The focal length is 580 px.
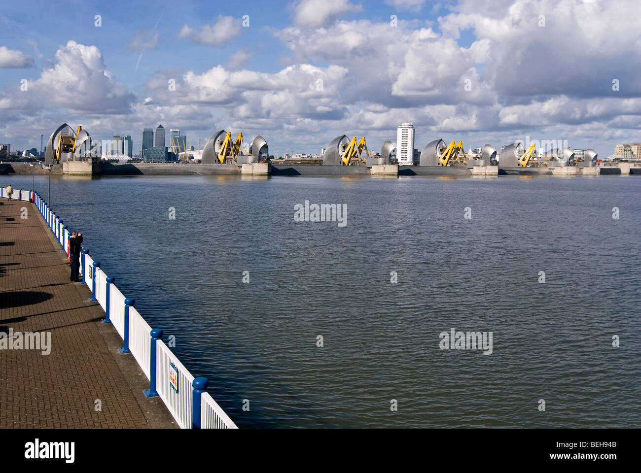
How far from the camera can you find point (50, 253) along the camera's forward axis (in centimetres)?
1927

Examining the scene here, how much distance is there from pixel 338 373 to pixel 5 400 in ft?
18.8

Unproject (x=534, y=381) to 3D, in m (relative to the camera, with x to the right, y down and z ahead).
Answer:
(4.11, 2.78, 11.05)

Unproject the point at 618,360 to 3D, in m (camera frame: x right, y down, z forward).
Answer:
(6.38, 2.66, 12.31)

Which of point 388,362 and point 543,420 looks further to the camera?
point 388,362

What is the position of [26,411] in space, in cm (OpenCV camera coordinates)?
(-380, 227, 743)

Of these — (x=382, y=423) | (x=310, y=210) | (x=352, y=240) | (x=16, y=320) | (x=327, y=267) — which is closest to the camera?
(x=382, y=423)

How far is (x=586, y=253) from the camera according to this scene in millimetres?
26344

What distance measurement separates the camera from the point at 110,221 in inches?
1345

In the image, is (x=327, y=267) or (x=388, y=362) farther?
(x=327, y=267)

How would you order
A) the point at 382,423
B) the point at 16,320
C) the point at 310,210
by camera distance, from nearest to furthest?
the point at 382,423 < the point at 16,320 < the point at 310,210

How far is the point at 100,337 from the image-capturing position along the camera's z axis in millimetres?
10578

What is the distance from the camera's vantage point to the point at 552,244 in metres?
29.3

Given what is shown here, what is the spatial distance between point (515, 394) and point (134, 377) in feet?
21.7

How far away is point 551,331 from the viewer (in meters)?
14.1

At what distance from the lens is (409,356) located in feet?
39.8

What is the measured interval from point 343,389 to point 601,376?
5260 mm

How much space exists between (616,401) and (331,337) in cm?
587

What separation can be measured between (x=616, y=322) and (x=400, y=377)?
739 centimetres

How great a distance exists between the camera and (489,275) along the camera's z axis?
20.7m

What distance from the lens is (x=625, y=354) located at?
1272cm

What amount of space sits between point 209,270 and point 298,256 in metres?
4.35

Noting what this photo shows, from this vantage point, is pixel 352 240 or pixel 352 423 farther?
pixel 352 240
